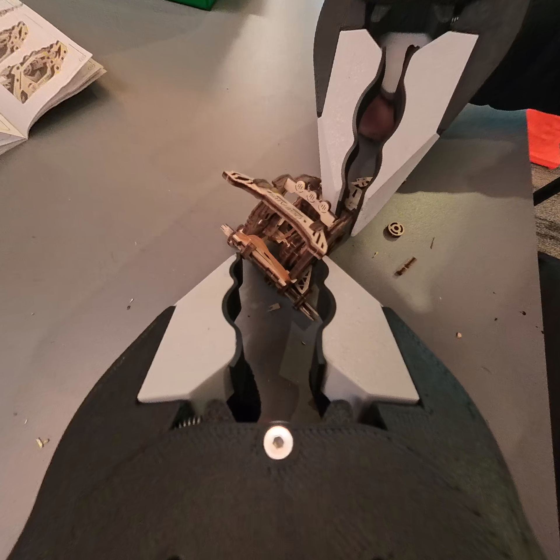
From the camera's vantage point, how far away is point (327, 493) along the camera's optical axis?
0.042 m

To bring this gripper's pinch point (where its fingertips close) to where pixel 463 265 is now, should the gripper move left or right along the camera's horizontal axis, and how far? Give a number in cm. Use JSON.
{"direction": "right", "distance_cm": 14.0}

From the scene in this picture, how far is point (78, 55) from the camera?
0.193 m

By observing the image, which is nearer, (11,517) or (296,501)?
(296,501)

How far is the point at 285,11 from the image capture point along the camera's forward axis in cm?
27.5

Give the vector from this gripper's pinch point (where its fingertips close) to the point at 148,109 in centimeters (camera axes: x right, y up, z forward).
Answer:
(-11.9, 13.8, 6.0)

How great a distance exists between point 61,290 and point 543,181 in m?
1.809

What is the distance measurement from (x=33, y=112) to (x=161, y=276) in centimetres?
17.6

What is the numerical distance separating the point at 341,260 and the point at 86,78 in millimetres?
257

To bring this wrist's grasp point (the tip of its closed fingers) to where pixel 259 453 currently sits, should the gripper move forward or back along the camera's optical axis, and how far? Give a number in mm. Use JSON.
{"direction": "back", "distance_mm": 104}

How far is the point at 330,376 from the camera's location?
0.224 feet

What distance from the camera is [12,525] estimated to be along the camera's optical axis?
0.380 feet

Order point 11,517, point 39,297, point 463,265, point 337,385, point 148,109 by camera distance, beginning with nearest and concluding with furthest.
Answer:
1. point 337,385
2. point 11,517
3. point 39,297
4. point 463,265
5. point 148,109

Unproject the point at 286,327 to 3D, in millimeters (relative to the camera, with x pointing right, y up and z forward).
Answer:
(4, -31, 156)

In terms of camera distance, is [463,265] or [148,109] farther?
[148,109]

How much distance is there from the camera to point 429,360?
71 mm

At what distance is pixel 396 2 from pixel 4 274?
275 millimetres

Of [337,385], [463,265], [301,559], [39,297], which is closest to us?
[301,559]

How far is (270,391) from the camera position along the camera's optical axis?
14.3cm

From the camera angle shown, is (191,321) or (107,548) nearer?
(107,548)

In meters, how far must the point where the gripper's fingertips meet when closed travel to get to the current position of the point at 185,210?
0.087

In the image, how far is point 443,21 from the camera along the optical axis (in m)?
0.109

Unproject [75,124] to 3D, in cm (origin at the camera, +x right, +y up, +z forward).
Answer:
(-17.4, 13.3, 20.1)

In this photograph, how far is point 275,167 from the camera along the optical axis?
200 mm

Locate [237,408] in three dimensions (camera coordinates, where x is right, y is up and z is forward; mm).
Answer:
(-25, -76, 139)

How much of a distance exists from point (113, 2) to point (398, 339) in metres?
0.435

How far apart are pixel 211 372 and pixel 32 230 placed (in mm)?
196
